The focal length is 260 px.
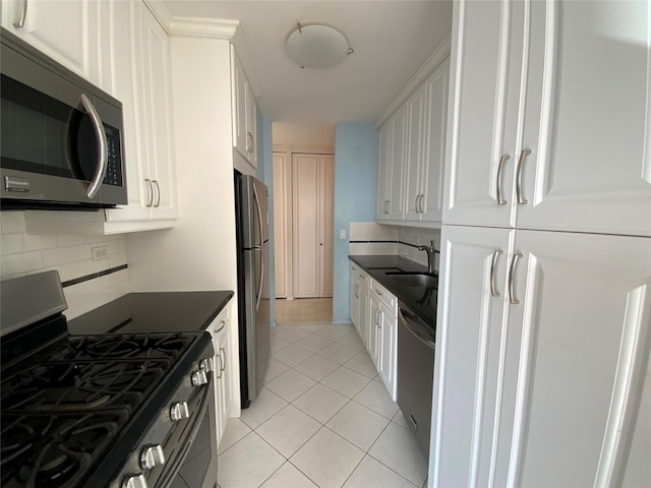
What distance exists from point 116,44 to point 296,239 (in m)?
3.58

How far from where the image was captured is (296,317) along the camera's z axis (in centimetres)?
374

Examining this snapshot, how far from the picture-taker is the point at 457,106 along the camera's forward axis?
0.99m

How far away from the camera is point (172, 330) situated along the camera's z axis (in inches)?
46.1

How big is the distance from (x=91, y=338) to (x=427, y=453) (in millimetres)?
1688

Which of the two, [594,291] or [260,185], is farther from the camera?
[260,185]

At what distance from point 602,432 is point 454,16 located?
4.42 ft

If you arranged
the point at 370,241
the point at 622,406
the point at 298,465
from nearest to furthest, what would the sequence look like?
the point at 622,406, the point at 298,465, the point at 370,241

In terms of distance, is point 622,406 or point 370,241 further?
point 370,241

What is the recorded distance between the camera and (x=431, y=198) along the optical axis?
1.89 meters

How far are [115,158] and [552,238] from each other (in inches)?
56.8

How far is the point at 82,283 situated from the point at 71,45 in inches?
40.5

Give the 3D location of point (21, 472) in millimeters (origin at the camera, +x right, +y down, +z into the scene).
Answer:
(-581, 437, 496)

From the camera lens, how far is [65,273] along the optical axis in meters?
1.18

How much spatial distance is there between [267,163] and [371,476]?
9.82 ft

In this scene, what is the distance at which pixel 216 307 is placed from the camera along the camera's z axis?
1440 mm

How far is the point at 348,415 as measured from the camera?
6.11ft

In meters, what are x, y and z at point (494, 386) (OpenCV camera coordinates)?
(0.52, 0.44, 0.80)

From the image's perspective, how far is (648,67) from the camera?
0.46 meters

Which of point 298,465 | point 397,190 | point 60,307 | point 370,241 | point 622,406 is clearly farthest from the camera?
point 370,241

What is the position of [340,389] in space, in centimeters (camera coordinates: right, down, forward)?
(12, 120, 214)

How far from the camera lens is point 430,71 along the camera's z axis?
1.86m

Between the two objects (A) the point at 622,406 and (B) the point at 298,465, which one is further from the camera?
(B) the point at 298,465
